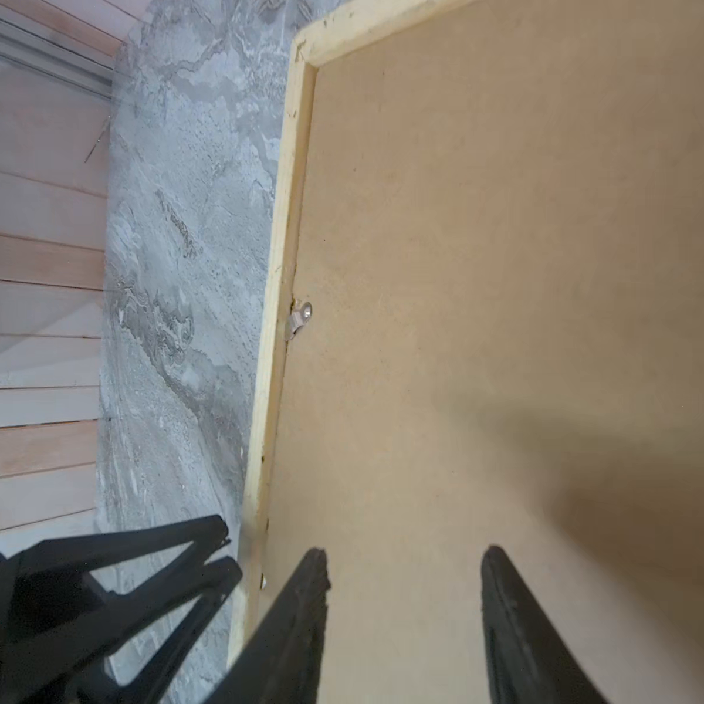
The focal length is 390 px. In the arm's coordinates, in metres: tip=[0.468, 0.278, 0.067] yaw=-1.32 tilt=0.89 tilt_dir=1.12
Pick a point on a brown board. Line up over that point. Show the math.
Brown board: at (598, 274)
Spot straight below the gripper: (482, 524)
Gap right in the image: about 0.036 m
Gap up in the image: about 0.068 m
Image right, in the arm's axes = (cos(yaw), sin(yaw)) = (cos(-1.32), sin(-1.32)) = (0.248, -0.969)
Image up, in the arm's axes = (-sin(yaw), cos(yaw)) = (0.969, 0.248)
Move = gap right * image right + gap up * image up = 0.036 * (0.248, -0.969) + 0.068 * (0.969, 0.248) = (0.075, -0.018) m
Goal = tip + move = (0.468, 0.278) + (0.075, -0.018) = (0.543, 0.260) m
Length of the move = sqrt(0.075^2 + (-0.018)^2) = 0.077 m
Lined up before the move (within 0.02 m)? 0.077 >= 0.02, so no
